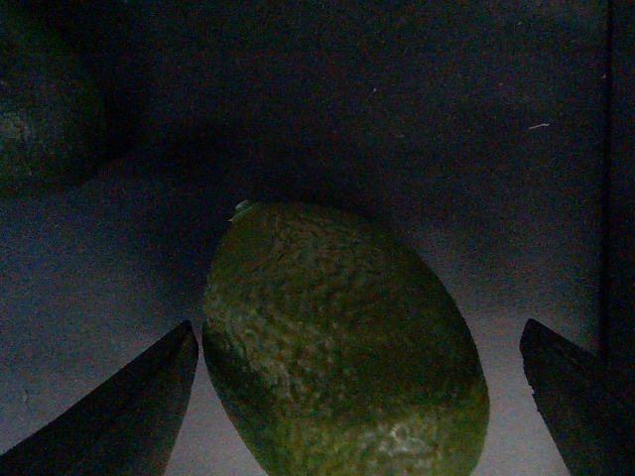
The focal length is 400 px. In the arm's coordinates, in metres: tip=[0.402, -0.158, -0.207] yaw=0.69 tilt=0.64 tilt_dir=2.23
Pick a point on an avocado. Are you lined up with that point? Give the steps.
Avocado: at (342, 361)
Spot straight below the gripper: (348, 331)
Offset right in the image ≈ -0.004 m
Offset up in the image ≈ -0.003 m
Image right, in the arm's axes = (cos(yaw), sin(yaw)) = (cos(0.69), sin(0.69)) = (0.771, 0.637)
Image up, in the arm's axes = (-sin(yaw), cos(yaw)) = (-0.637, 0.771)
Move = offset right × image right + offset up × image up = -0.004 × (0.771, 0.637) + (-0.003) × (-0.637, 0.771) = (-0.001, -0.005) m
Goal = tip + move = (0.402, -0.158) + (-0.001, -0.005) = (0.401, -0.163) m
Length of the move = √((-0.001)² + (-0.005)²) = 0.005 m
Lined up (within 0.02 m)? 0.005 < 0.02, so yes
